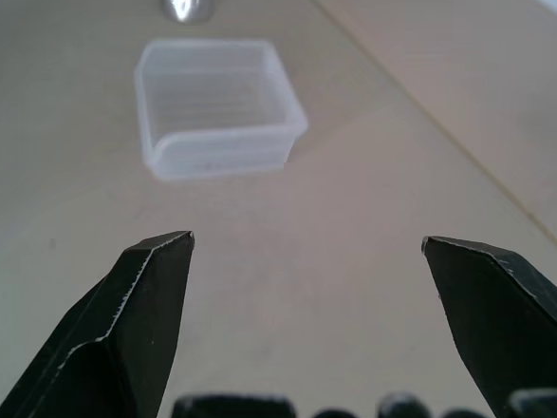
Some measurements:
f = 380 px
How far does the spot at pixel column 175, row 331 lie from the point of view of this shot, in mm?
87 mm, roughly.
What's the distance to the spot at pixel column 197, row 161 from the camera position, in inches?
Roughly 10.1 in.
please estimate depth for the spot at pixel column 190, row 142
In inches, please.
9.2 in, roughly.
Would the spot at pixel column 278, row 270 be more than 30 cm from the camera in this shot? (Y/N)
N
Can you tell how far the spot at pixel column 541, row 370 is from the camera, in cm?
Looks like 6.3 cm.
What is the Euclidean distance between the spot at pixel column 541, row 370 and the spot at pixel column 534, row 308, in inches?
They're about 0.4 in apart.
